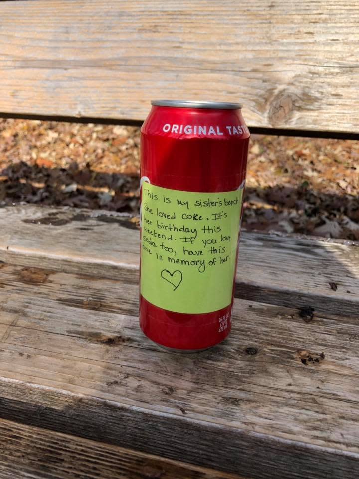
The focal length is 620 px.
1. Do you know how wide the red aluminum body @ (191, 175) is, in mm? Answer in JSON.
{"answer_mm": 59}
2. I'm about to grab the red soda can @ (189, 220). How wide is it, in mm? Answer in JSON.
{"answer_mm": 61}
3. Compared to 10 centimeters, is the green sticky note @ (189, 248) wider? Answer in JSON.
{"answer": false}
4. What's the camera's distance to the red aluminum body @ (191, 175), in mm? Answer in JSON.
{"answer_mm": 374}
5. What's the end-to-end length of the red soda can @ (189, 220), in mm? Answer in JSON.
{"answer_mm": 155}
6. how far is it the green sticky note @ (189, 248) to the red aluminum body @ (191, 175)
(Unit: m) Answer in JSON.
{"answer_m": 0.045}
